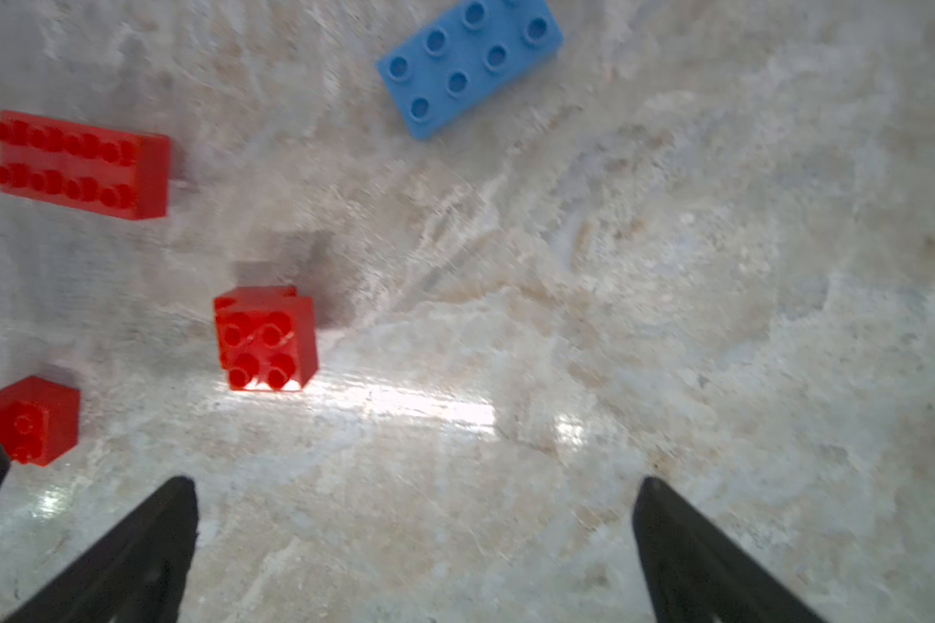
Query: which way does the longer blue plastic brick at (497, 34) move in the image to get to the square red lego brick at (267, 350), up or down?
Result: Down
Query: Given the longer red block at (78, 166), is the longer blue plastic brick at (497, 34) down or up from it in the picture?
Result: Up
Query: which way must the longer red block at (78, 166) travel sideways to end up centred in the photo?
Result: Right
Query: The longer red block at (78, 166) is the target. Which way does the longer blue plastic brick at (497, 34) have to move in the image to reach it, right or left?
Result: Left
